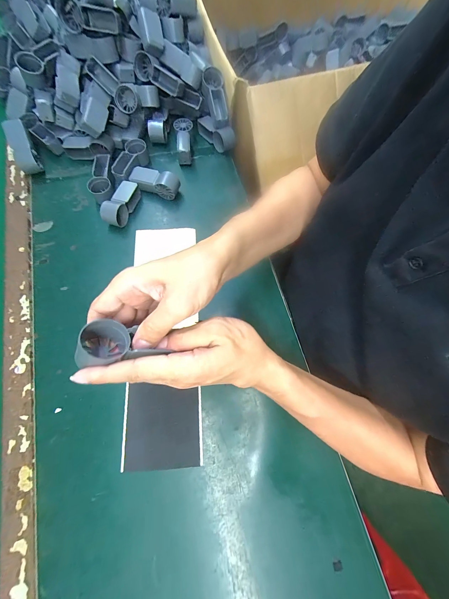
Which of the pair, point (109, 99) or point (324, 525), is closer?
point (324, 525)

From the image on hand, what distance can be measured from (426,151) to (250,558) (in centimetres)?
46.6

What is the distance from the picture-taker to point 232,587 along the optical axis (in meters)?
0.282

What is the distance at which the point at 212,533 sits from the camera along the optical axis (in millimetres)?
294

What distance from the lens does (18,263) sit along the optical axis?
392 mm

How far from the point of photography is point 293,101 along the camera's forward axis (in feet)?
1.403

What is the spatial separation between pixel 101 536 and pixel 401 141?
1.737 ft

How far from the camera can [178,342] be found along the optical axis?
0.216 m

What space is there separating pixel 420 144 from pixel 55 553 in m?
0.569

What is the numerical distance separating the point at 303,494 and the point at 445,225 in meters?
0.353

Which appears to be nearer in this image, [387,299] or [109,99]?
[387,299]

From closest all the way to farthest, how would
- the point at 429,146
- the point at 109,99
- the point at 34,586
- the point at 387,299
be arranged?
the point at 429,146, the point at 387,299, the point at 34,586, the point at 109,99

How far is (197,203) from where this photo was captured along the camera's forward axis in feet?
1.509

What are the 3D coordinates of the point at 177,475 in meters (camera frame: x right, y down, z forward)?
(-0.061, 0.231, 0.306)

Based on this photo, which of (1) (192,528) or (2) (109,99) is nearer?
(1) (192,528)

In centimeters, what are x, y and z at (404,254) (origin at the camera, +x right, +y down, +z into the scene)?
(15.9, -4.0, 20.6)

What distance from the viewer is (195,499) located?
30.2 cm

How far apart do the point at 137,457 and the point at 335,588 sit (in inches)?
11.37

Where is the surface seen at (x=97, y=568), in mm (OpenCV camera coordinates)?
(-154, 326, 283)

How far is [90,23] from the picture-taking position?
0.408 m

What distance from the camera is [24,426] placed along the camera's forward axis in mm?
320

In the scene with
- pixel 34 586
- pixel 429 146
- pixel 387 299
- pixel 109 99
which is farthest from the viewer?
pixel 109 99

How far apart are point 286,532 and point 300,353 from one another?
0.228m
